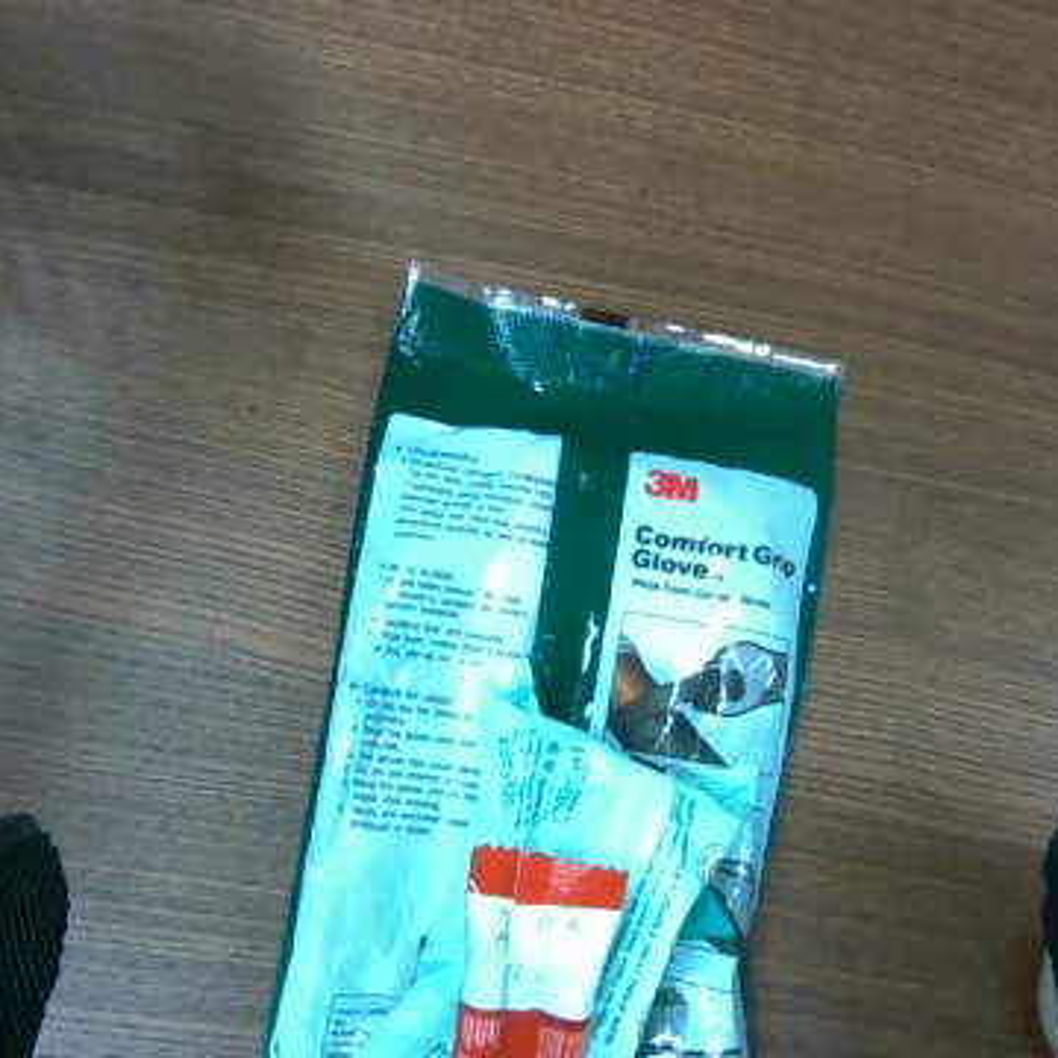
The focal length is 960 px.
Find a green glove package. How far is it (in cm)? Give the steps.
Position in the image: (580, 612)
Edges: (338, 660), (785, 736)
Size in the image = √((785 - 338)² + (736 - 660)²) = 453 px
True size ≈ 12.5 cm
Depth = focal length · true size / size in the image = 960 · 12.5 / 453 = 26.5 cm
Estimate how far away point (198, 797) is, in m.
0.26
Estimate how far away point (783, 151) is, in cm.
31.7
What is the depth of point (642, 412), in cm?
28.3
